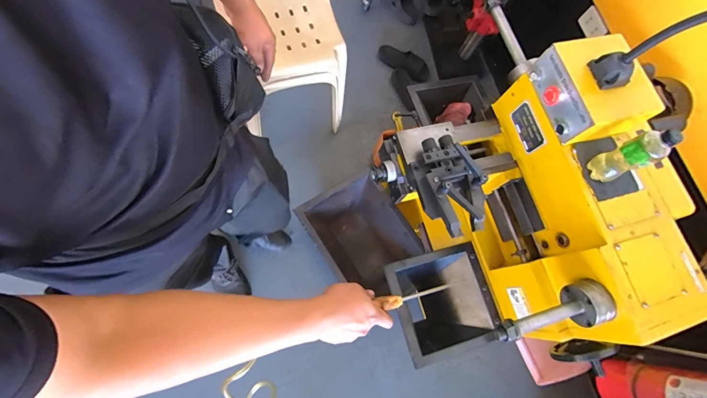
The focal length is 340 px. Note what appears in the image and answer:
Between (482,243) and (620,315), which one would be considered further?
(482,243)

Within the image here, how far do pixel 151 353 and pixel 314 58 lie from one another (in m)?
0.980

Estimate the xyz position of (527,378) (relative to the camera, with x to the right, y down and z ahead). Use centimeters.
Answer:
(67.6, 69.7, 130.2)

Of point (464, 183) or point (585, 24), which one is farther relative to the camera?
point (585, 24)

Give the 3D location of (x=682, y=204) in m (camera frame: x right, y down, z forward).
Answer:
(0.731, 0.012, 0.745)

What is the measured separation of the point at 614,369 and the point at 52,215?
1.471 metres

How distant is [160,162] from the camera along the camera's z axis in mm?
310

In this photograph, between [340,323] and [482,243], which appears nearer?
[340,323]

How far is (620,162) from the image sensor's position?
2.176 ft

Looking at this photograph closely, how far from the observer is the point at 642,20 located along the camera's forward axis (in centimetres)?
104.8

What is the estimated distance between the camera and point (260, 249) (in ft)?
4.113

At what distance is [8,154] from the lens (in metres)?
0.178

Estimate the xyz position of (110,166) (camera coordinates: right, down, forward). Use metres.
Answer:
(-0.194, -0.026, 0.267)

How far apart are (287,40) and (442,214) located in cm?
78.1

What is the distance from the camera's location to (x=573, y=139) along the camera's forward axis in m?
0.726

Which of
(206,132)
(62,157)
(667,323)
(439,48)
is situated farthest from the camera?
(439,48)

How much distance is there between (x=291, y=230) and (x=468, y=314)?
709mm

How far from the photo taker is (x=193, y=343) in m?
0.326

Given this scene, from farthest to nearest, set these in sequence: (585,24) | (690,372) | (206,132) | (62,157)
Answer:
1. (585,24)
2. (690,372)
3. (206,132)
4. (62,157)

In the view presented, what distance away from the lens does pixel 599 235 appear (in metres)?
0.699

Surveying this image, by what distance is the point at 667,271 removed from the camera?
2.246ft

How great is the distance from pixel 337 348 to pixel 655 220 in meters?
1.037

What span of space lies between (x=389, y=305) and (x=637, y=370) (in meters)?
1.014
